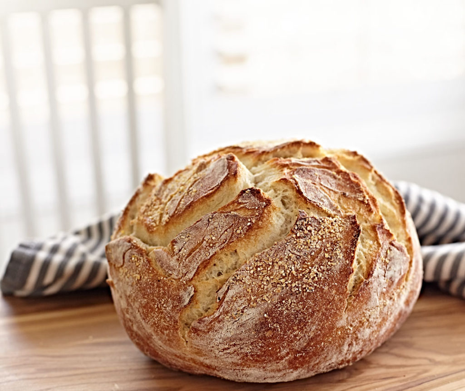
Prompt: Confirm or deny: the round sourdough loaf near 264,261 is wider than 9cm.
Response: Yes

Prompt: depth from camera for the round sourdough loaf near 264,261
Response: Around 63.5cm

